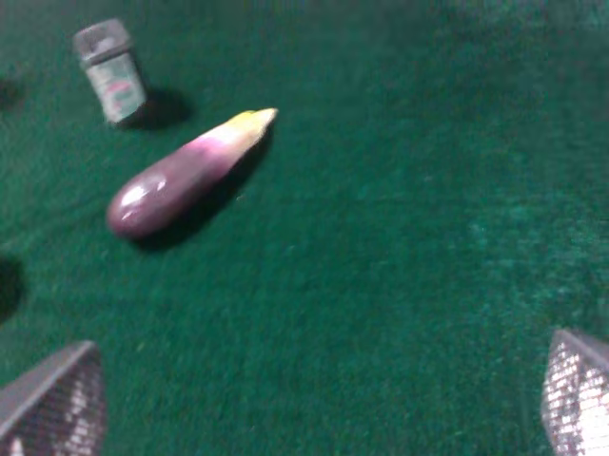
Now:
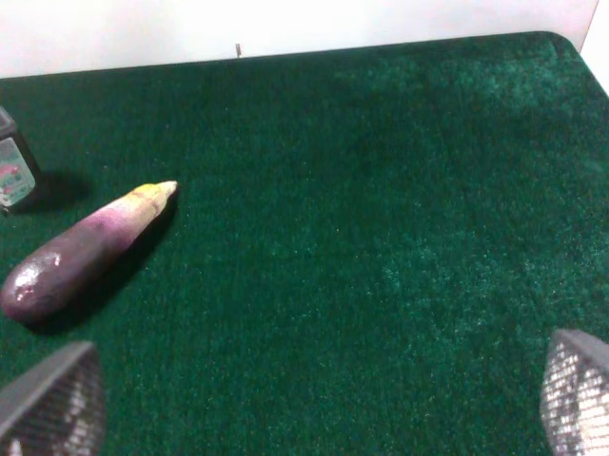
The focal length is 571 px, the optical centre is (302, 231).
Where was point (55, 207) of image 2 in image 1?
[160, 126]
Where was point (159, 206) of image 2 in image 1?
[255, 137]
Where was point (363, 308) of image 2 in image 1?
[444, 262]
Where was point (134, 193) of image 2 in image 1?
[233, 122]
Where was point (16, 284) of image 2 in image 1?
[123, 203]
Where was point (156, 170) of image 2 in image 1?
[256, 96]
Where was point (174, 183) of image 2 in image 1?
[271, 114]
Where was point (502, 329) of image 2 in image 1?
[584, 299]
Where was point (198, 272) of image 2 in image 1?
[287, 206]
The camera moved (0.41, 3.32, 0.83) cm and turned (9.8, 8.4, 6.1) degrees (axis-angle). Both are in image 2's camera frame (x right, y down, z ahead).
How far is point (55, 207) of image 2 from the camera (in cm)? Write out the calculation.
In image 1: (160, 126)
Lens distortion: small
With the camera's turn undone = (160, 126) rotated by (-9.8, -8.4, -6.1) degrees = (64, 243)
Disparity in y = 243 - 207 = 36 px
Pixels from centre = 243 - 231 = 12 px
Depth = (focal length * move down - pixels from centre * move ahead) / disparity = (571 * 3.32 - 12 * 0.83) / 36 = (1895.72 - 9.96) / 36 = 1885.76 / 36 = 52.4 cm
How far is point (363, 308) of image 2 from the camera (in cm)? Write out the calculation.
In image 1: (444, 262)
Lens distortion: small
With the camera's turn undone = (444, 262) rotated by (-9.8, -8.4, -6.1) degrees = (367, 349)
Disparity in y = 349 - 308 = 41 px
Pixels from centre = 349 - 231 = 118 px
Depth = (focal length * move down - pixels from centre * move ahead) / disparity = (571 * 3.32 - 118 * 0.83) / 41 = (1895.72 - 97.94) / 41 = 1797.78 / 41 = 43.8 cm
